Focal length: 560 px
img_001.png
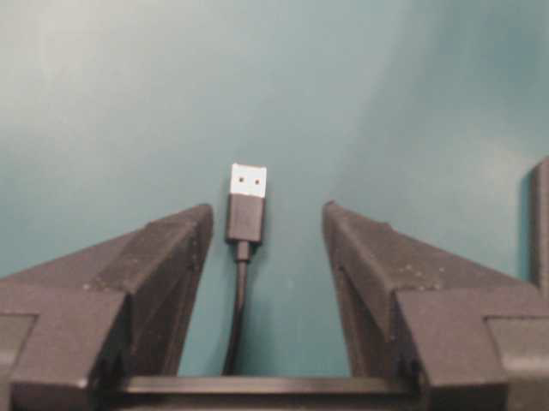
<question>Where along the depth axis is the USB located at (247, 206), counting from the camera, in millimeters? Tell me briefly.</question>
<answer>Looks like 163mm.</answer>
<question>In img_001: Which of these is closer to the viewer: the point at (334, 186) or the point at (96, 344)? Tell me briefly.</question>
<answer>The point at (96, 344), it seems.</answer>
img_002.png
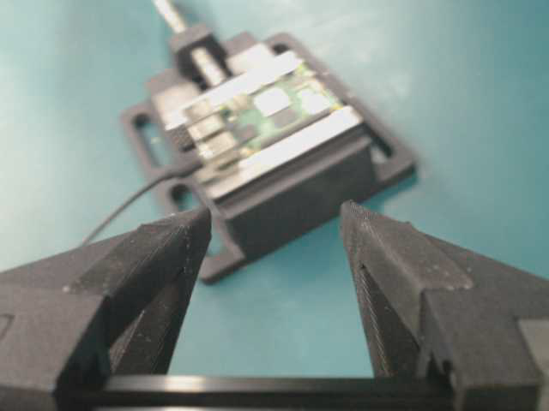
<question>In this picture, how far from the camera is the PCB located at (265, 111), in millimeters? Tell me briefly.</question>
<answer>It's roughly 333mm from the lens.</answer>
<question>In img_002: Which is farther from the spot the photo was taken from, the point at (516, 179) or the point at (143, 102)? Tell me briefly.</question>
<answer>The point at (143, 102) is farther.</answer>
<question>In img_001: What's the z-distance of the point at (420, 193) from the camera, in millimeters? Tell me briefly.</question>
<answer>The point at (420, 193) sits about 172mm away.</answer>
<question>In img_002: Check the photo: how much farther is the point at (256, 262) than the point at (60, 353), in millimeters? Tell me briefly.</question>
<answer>The point at (256, 262) is farther by 260mm.</answer>
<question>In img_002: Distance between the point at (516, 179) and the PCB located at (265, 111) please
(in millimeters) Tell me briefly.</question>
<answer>Roughly 154mm.</answer>
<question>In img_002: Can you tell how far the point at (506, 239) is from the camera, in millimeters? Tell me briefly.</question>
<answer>About 310mm from the camera.</answer>
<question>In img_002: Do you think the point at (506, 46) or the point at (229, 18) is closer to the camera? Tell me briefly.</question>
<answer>The point at (506, 46) is the nearer one.</answer>
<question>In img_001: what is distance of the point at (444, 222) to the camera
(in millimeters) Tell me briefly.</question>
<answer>168mm.</answer>
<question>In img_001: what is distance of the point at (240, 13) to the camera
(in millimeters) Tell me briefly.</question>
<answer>The depth is 196mm.</answer>
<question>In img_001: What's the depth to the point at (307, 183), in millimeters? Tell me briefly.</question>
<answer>That's 178mm.</answer>
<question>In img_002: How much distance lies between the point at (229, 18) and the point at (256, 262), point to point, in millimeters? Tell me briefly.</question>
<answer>Around 242mm, point to point.</answer>
